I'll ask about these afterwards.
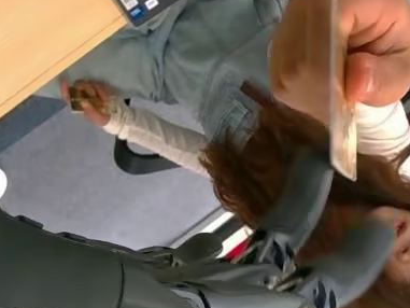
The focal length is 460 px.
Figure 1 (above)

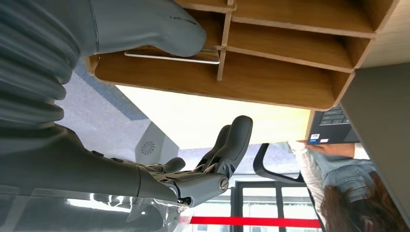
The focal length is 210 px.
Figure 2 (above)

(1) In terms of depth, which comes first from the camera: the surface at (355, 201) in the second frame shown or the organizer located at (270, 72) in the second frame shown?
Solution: the organizer located at (270, 72) in the second frame shown
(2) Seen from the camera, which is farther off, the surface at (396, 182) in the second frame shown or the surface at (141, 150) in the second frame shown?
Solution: the surface at (141, 150) in the second frame shown
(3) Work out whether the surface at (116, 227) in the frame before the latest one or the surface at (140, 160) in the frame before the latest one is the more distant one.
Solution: the surface at (116, 227) in the frame before the latest one
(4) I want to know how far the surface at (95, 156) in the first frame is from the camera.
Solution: approximately 2.14 m
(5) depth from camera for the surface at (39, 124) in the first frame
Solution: approximately 1.84 m
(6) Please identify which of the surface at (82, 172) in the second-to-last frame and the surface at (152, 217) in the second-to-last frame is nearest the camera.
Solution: the surface at (82, 172) in the second-to-last frame
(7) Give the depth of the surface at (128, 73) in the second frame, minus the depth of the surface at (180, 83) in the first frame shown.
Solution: -0.78 m
